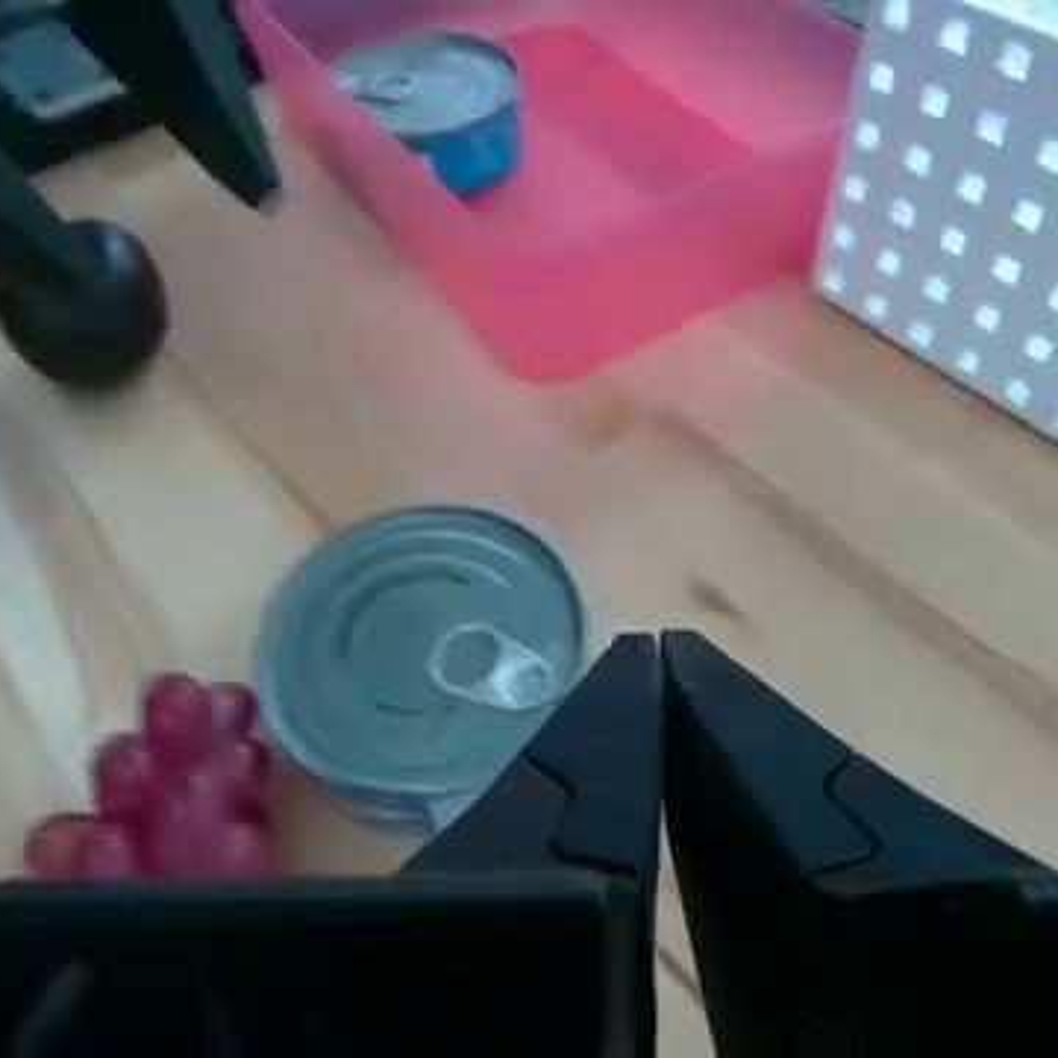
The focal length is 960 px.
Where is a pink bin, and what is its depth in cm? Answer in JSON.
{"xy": [656, 207], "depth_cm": 30.8}
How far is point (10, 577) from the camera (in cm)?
30.0
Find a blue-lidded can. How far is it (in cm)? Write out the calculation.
Position in the image: (421, 645)
Opposite edges: (308, 771), (524, 526)
Size in the image = √((524 - 308)² + (771 - 526)²) = 327 px
True size ≈ 8.4 cm
Distance from the camera = focal length × true size / size in the image = 960 × 8.4 / 327 = 24.7 cm
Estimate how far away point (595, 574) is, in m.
0.298
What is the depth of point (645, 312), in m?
0.346
